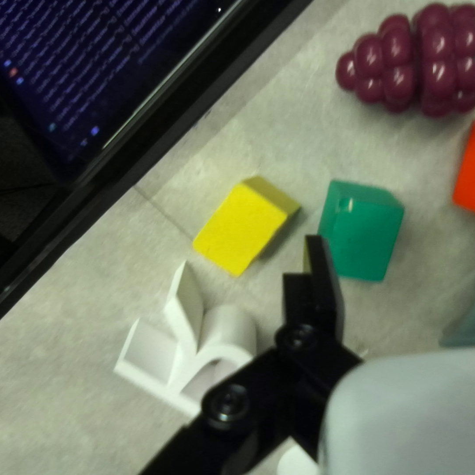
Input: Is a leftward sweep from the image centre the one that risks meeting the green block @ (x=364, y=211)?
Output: No
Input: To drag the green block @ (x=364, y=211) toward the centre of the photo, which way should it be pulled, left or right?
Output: Left
